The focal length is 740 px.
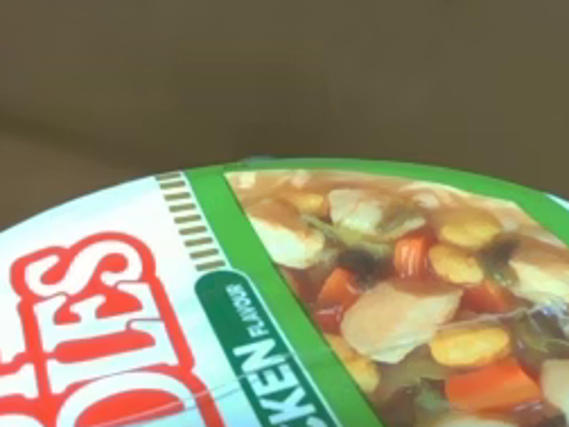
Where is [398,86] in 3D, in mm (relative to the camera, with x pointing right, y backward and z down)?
(64, -410, -71)

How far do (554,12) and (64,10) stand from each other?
26.4 cm

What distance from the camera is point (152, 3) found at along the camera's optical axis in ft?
1.32

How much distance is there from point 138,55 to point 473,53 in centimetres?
19.2

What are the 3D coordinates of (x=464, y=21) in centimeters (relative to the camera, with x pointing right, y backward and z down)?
(9.1, -36.8, -9.7)

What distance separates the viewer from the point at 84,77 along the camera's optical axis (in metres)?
0.46

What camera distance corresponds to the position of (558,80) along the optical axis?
38.2 cm

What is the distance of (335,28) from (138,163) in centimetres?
15.2

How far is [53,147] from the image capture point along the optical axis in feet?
1.51

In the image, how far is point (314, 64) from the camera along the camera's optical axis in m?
0.41

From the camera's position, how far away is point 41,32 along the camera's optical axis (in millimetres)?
438

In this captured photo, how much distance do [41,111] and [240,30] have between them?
153 millimetres

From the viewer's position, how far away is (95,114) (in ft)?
1.57

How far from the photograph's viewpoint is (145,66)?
0.44m

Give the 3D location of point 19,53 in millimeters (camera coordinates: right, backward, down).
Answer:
(-162, -456, -98)

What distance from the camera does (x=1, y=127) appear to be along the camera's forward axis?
1.524 ft
